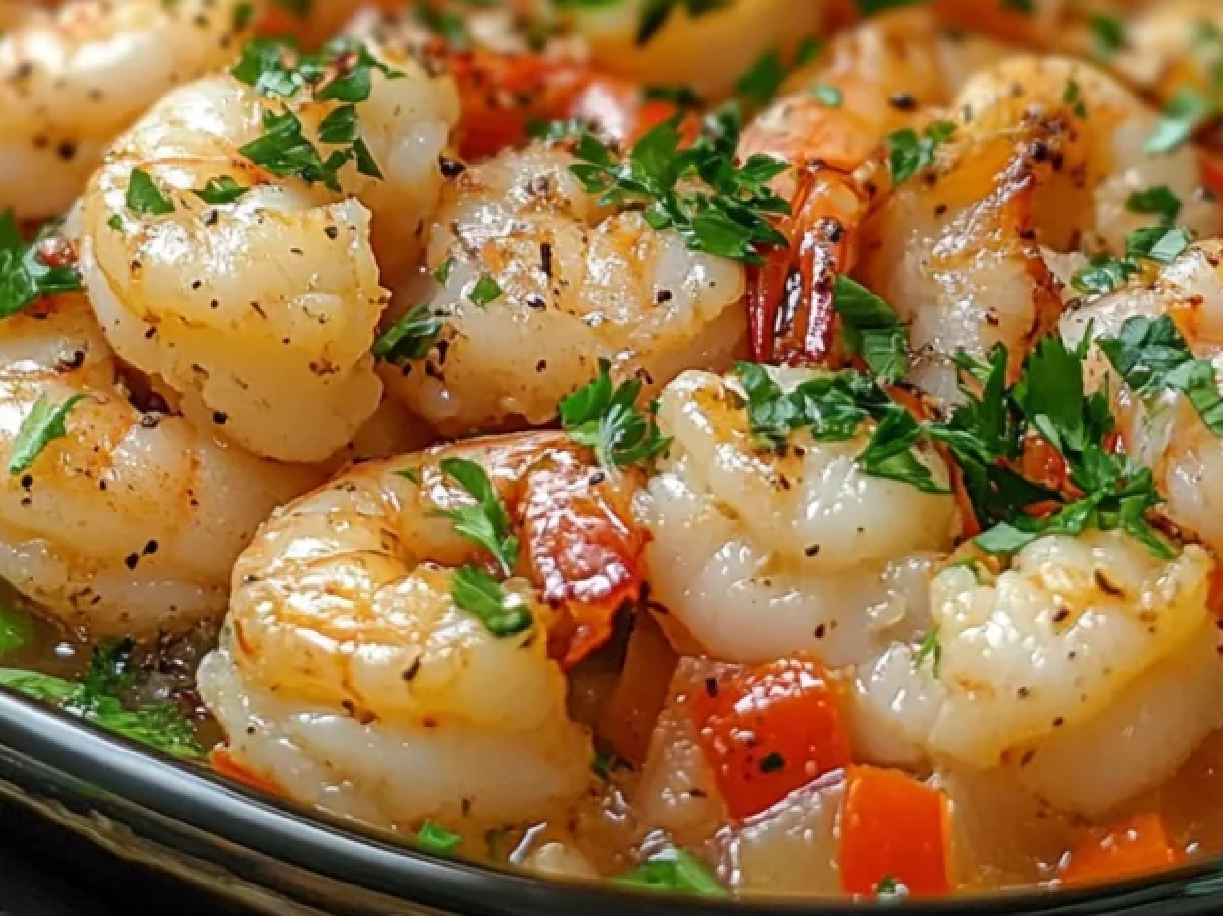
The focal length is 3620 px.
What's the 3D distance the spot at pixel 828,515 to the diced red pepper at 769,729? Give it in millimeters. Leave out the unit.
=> 23
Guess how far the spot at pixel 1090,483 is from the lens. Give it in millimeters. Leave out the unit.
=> 373
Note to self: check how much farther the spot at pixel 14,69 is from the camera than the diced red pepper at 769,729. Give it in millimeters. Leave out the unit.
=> 67
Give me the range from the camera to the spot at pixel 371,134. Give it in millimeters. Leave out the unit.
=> 401
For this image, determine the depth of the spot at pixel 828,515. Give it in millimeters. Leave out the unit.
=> 365
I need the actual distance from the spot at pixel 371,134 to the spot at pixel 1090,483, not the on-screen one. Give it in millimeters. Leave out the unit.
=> 89
